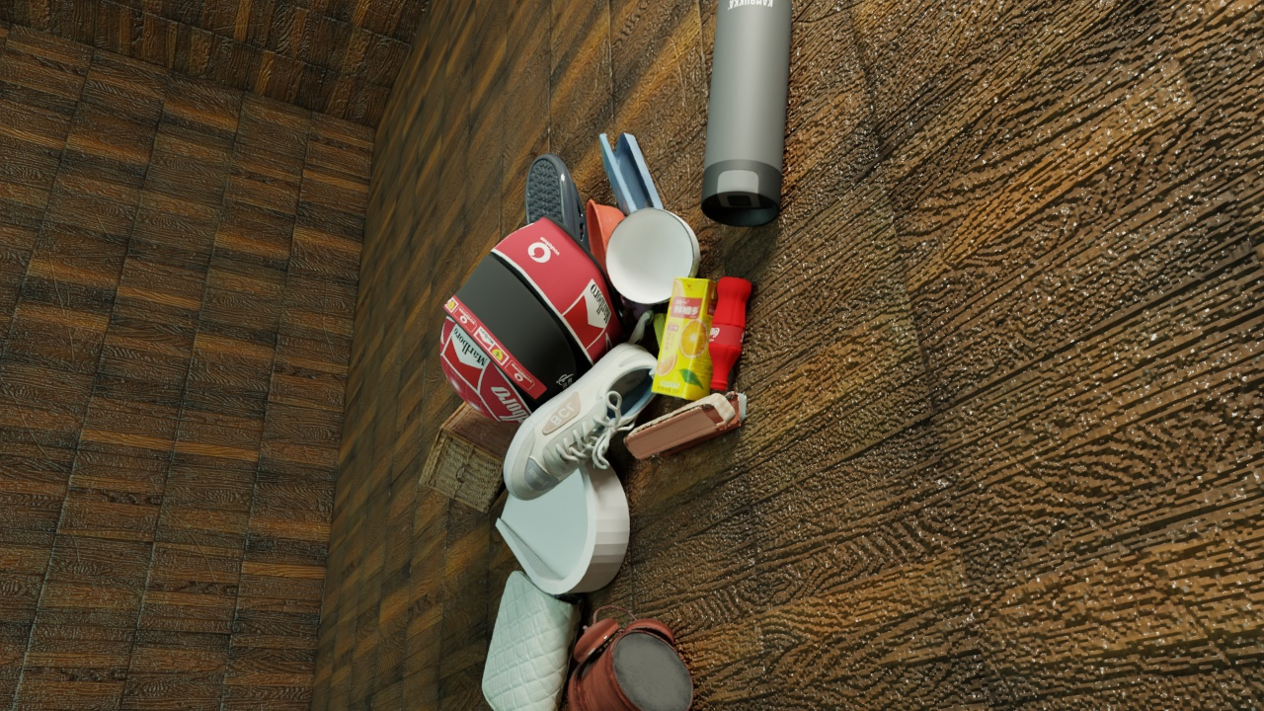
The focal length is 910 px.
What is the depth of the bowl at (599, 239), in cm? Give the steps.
Edges: (616, 207), (597, 262)
Real size across the line of sight ≈ 7.9 cm
Size in pixels = √((616 - 597)² + (262 - 207)²) = 58 px
Distance = focal length · real size / size in pixels = 910 · 7.9 / 58 = 123.9 cm
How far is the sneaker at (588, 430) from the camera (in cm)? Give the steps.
Edges: (505, 484), (656, 362)
Real size across the line of sight ≈ 23.3 cm
Size in pixels = √((656 - 505)² + (484 - 362)²) = 194 px
Distance = focal length · real size / size in pixels = 910 · 23.3 / 194 = 109.3 cm
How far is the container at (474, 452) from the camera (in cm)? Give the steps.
Edges: (485, 416), (451, 499)
Real size across the line of sight ≈ 13.5 cm
Size in pixels = √((485 - 451)² + (499 - 416)²) = 90 px
Distance = focal length · real size / size in pixels = 910 · 13.5 / 90 = 136.5 cm
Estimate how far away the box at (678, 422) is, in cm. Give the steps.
Edges: (626, 448), (746, 401)
Real size across the line of sight ≈ 14.2 cm
Size in pixels = √((746 - 626)² + (448 - 401)²) = 129 px
Distance = focal length · real size / size in pixels = 910 · 14.2 / 129 = 100.2 cm
